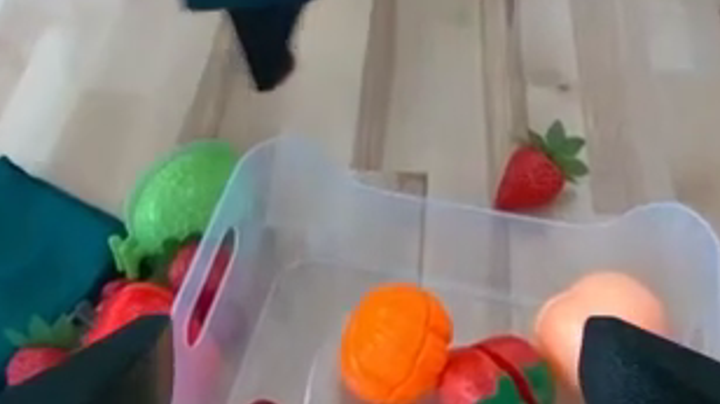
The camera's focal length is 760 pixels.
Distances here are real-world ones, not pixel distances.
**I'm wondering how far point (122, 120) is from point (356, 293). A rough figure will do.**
19 centimeters.

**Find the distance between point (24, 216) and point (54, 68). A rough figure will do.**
13 centimeters.

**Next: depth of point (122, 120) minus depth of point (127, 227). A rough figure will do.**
8 centimeters.

